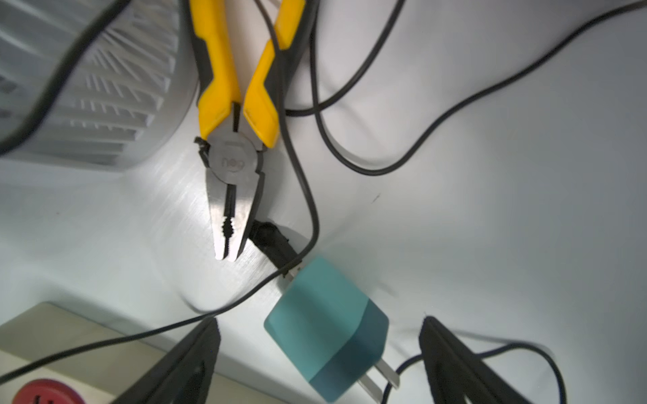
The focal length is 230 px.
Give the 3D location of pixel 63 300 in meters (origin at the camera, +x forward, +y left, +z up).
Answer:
(0.133, 0.150, -0.056)

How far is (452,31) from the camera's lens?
4.17 inches

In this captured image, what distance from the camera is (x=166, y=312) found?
0.134 metres

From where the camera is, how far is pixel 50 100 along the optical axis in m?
0.061

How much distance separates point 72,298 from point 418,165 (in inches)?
8.23

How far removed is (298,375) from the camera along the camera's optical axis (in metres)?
0.141

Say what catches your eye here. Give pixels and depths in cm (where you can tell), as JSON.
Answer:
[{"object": "yellow pliers", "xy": [230, 195], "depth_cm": 10.2}, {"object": "black cable plug", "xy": [271, 241]}, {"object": "teal adapter", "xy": [328, 336], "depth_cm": 9.7}]

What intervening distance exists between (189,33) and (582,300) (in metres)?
0.241

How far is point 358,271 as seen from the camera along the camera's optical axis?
0.421 feet

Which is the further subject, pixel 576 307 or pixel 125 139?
pixel 576 307

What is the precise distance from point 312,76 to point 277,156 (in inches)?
1.57

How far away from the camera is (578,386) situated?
0.139 m

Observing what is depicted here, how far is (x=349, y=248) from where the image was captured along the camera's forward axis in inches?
4.96

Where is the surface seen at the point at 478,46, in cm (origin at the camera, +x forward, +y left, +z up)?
(10.7, -7.6, 6.7)

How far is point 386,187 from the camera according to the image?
11.9cm

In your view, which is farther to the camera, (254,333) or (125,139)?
(254,333)

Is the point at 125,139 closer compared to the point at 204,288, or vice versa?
the point at 125,139
